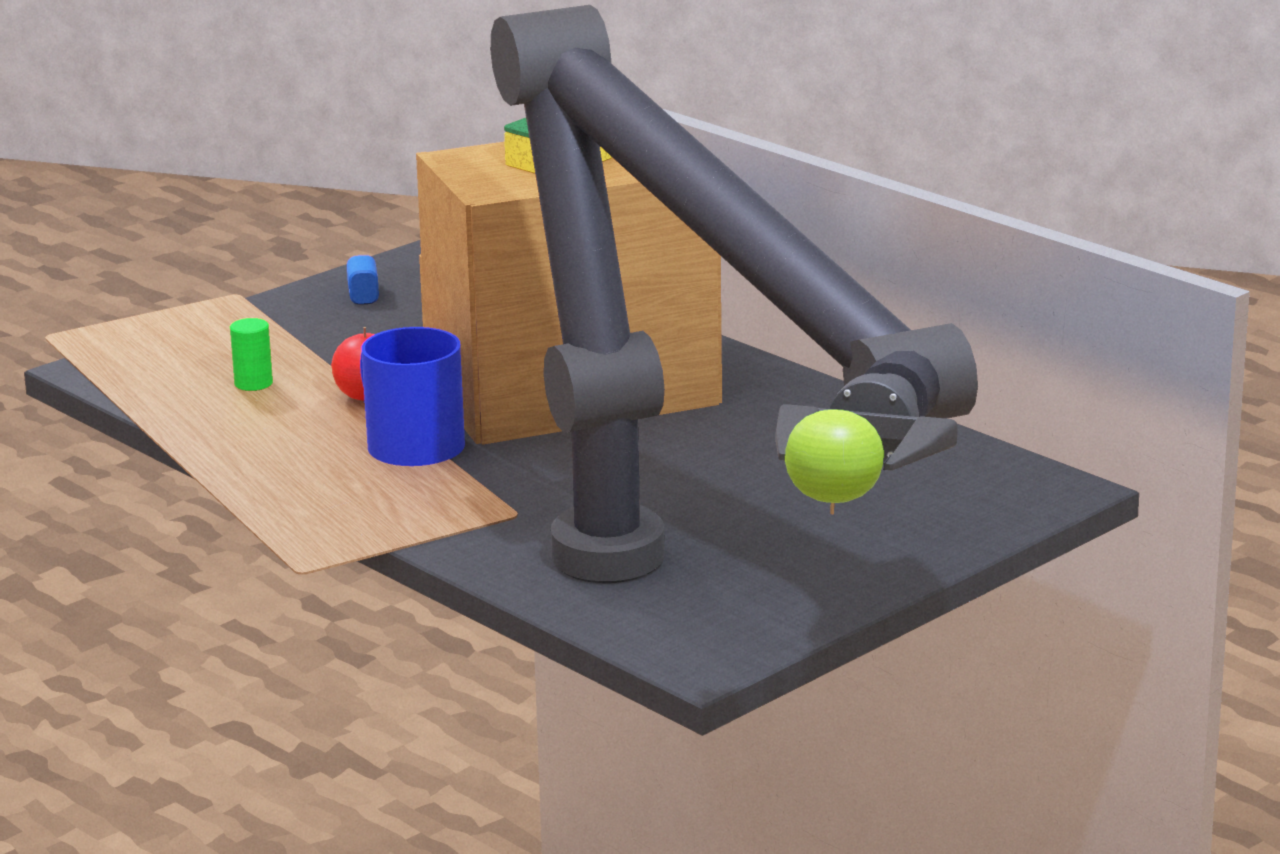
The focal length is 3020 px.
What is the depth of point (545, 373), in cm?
253.0
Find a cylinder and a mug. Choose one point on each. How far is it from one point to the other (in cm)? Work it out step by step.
Cylinder: at (251, 354), depth ≈ 290.9 cm
Mug: at (413, 396), depth ≈ 273.3 cm
Offset in the image plane ≈ 17.5 cm
Depth offset = 290.9 − 273.3 = 17.6 cm
Straight-line distance = √(offset in the image plane² + depth offset²) = √(17.5² + 17.6²) = 24.8 cm
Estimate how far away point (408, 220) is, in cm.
601.1
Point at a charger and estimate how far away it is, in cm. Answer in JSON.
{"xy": [362, 280], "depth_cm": 311.9}
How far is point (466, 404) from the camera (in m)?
2.819
